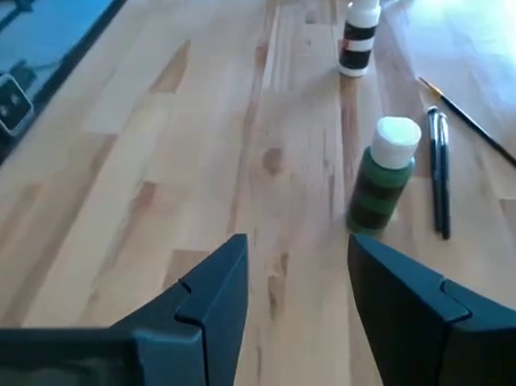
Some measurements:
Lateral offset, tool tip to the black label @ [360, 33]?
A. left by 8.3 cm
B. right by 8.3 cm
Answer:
B
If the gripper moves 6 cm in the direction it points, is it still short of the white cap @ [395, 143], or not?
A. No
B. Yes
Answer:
B
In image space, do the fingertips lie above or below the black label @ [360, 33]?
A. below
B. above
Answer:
A
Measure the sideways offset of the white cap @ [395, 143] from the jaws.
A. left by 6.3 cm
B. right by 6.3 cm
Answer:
B
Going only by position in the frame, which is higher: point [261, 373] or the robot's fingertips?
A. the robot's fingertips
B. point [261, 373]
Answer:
A
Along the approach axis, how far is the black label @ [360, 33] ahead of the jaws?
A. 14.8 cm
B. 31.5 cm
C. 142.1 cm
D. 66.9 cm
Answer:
B
